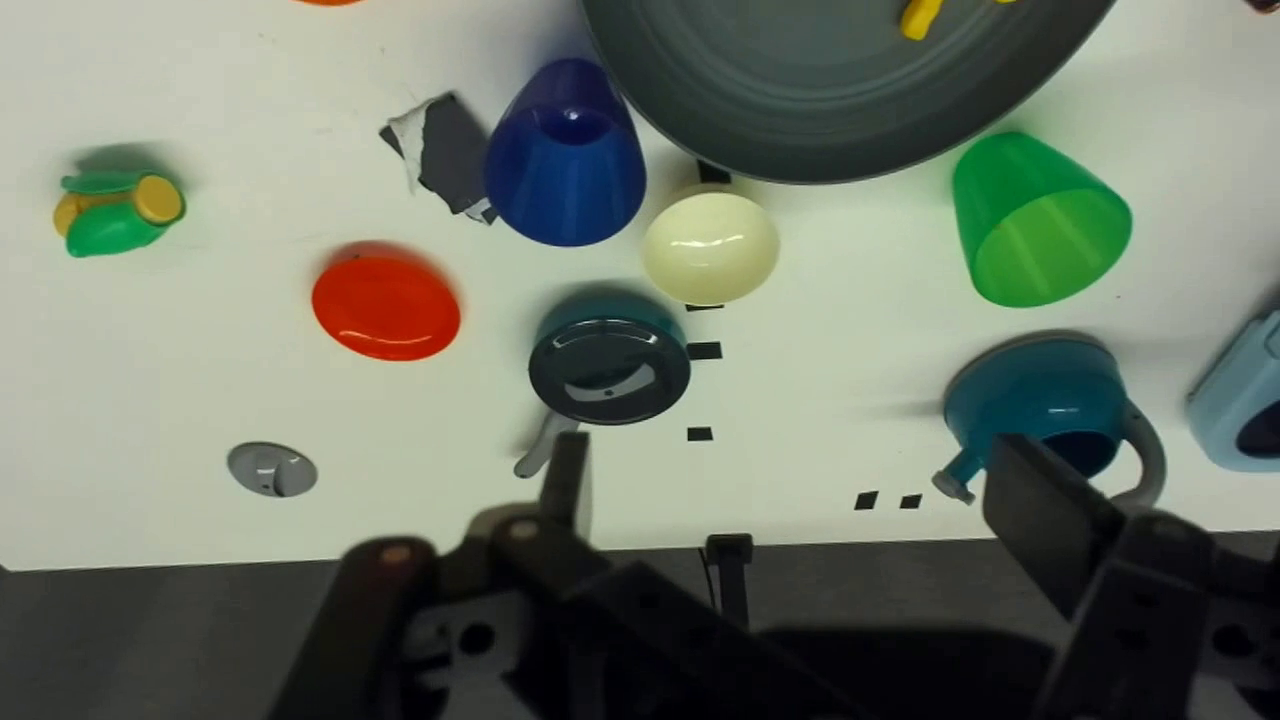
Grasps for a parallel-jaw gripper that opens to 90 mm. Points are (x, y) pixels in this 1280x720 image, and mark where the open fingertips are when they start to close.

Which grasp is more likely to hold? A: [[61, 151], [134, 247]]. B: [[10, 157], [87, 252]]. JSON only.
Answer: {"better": "A", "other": "slips"}

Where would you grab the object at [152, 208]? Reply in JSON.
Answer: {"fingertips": [[77, 147], [157, 248]]}

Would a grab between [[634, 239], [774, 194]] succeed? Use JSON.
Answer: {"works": true}

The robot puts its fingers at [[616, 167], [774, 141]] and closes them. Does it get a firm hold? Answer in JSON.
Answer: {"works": false, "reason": "misses"}

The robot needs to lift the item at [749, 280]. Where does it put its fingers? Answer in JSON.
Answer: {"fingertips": [[637, 243], [781, 218]]}

